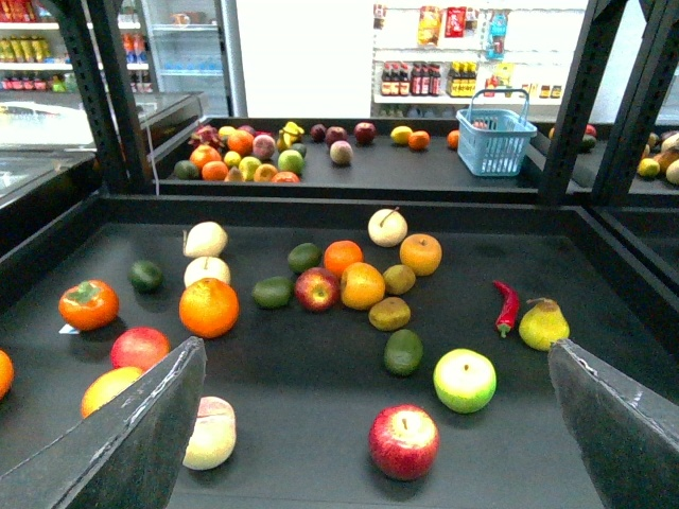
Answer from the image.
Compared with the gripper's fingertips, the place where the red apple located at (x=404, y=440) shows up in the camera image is lower.
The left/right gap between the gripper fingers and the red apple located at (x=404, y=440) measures 6.6 cm right.
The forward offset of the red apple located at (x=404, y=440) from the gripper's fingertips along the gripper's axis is 24.0 cm.
